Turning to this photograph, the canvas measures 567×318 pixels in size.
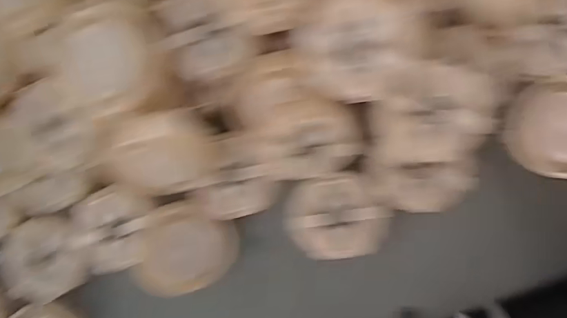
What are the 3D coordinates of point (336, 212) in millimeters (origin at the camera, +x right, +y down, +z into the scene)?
(37, 37, 311)

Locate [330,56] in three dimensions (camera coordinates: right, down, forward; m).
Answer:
(0.027, -0.059, 0.260)

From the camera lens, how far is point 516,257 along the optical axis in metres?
0.343

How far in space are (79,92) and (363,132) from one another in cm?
18.8

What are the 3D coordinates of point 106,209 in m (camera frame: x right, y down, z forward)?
(-0.129, 0.037, 0.329)

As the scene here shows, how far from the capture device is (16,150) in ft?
0.998

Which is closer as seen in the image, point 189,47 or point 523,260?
point 189,47

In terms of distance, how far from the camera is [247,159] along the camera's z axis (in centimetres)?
31.2

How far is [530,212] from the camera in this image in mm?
340

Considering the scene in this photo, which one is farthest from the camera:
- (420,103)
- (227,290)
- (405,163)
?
(227,290)

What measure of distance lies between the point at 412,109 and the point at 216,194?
0.143m

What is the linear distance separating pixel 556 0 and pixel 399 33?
0.343 feet

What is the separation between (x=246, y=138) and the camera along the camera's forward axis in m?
0.307

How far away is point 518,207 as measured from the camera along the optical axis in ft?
1.121

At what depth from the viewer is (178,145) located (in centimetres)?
29.8

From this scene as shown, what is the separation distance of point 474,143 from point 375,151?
61 mm

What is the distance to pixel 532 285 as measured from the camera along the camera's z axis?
0.340 m

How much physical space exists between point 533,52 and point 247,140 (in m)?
0.193

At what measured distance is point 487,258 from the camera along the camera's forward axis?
13.59 inches

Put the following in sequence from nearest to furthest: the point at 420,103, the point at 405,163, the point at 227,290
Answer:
the point at 420,103 → the point at 405,163 → the point at 227,290

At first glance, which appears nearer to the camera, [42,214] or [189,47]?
[189,47]

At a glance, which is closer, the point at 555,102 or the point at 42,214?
the point at 555,102

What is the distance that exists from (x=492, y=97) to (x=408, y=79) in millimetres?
58
